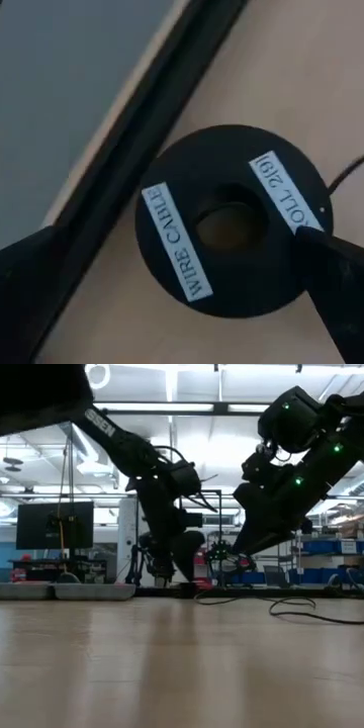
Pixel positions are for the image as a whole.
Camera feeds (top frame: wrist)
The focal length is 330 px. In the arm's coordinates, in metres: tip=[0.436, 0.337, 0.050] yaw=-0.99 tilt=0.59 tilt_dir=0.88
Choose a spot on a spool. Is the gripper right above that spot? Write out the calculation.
Spool: pixel (232, 222)
Going straight down, the gripper lands at: (183, 242)
Error right in the image ≈ 0.018 m
Error up in the image ≈ 0.007 m
Image right, in the arm's axes = (cos(yaw), sin(yaw)) = (cos(-0.99), sin(-0.99)) = (0.549, -0.836)
Image up, in the arm's axes = (-sin(yaw), cos(yaw)) = (0.836, 0.549)
Move = error right × image right + error up × image up = 0.018 × (0.549, -0.836) + 0.007 × (0.836, 0.549) = (0.016, -0.011) m
Target = tip + move = (0.436, 0.337) + (0.016, -0.011) = (0.452, 0.326) m
Distance to move = √(0.016² + (-0.011)²) = 0.019 m
Lined up (within 0.02 m)? 0.019 < 0.02, so yes
